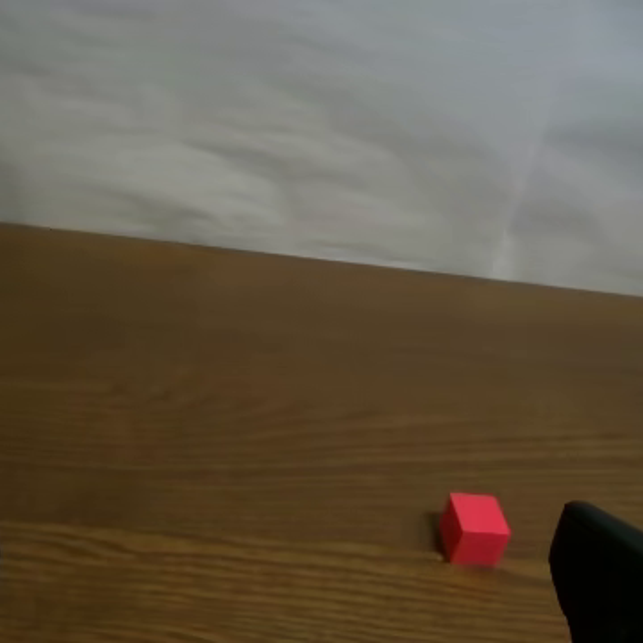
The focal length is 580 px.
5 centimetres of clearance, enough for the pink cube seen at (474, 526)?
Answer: Yep.
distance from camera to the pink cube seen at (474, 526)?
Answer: 299 millimetres.
